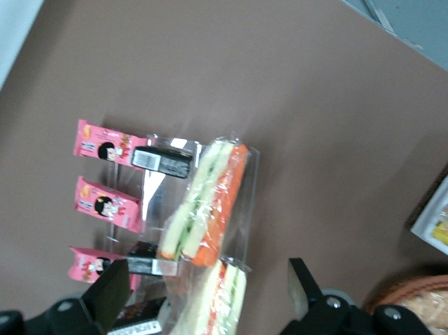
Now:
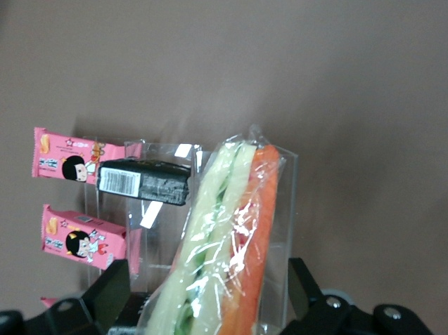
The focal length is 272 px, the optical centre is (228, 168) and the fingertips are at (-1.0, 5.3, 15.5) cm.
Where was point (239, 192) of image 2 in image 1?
[221, 169]
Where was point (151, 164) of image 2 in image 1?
[167, 150]
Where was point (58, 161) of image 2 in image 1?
[95, 145]
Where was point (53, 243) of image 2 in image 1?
[84, 204]
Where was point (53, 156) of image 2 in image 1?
[92, 141]
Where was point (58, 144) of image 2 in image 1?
[96, 132]
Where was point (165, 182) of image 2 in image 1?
[175, 162]
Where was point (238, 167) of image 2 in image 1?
[222, 155]
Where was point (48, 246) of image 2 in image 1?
[81, 206]
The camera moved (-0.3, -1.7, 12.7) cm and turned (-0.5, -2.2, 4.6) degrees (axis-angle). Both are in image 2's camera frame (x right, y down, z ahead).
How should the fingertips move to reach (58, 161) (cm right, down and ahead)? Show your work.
Match in image 1: (95, 145)
Lens distortion: small
Corrected for the turn = (95, 145) rotated by (0.5, 2.2, -4.6) degrees = (106, 153)
Parallax in x = 106 - 58 = 48 px
Pixels from centre = 106 - 228 = -122 px
Depth = (focal length · move right - pixels from centre · move ahead) / parallax = (272 · (-0.3) - (-122) · 12.7) / 48 = (-81.6 - (-1549.4)) / 48 = 1467.8 / 48 = 30.6 cm
Right of the camera ≈ -19.4 cm
Down from the camera ≈ -0.7 cm
From the fingertips = (right, down, depth) - fingertips = (-19.4, -0.7, 30.6) - (-1.0, 5.3, 15.5) = (-18.4, -6.0, 15.1) cm
Between the fingers? no
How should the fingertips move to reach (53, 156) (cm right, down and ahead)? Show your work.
Match in image 1: (92, 141)
Lens distortion: small
Corrected for the turn = (92, 141) rotated by (0.5, 2.2, -4.6) degrees = (103, 150)
Parallax in x = 103 - 53 = 50 px
Pixels from centre = 103 - 228 = -125 px
Depth = (focal length · move right - pixels from centre · move ahead) / parallax = (272 · (-0.3) - (-125) · 12.7) / 50 = (-81.6 - (-1587.5)) / 50 = 1505.9 / 50 = 30.1 cm
Right of the camera ≈ -19.5 cm
Down from the camera ≈ -1.3 cm
From the fingertips = (right, down, depth) - fingertips = (-19.5, -1.3, 30.1) - (-1.0, 5.3, 15.5) = (-18.5, -6.6, 14.6) cm
Between the fingers? no
